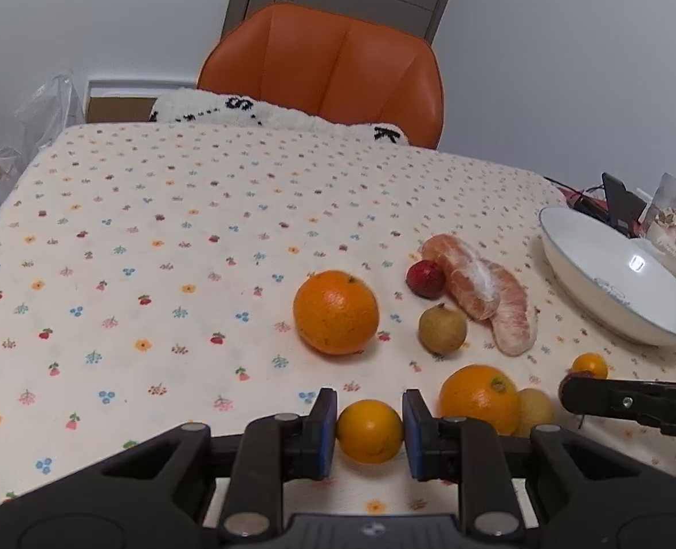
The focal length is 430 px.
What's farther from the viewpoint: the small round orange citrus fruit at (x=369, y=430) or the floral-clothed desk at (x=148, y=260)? the floral-clothed desk
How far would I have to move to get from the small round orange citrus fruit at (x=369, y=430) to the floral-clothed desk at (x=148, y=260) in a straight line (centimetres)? 17.0 centimeters
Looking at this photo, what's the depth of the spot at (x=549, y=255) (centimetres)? 32.9 centimeters
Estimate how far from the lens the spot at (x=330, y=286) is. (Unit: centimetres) 20.1 centimeters
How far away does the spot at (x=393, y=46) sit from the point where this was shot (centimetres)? 76.5 centimeters
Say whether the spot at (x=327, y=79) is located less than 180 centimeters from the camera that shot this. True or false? true
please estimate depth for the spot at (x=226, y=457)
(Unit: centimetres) 9.4 centimeters
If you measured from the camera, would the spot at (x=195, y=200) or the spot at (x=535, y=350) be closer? the spot at (x=535, y=350)
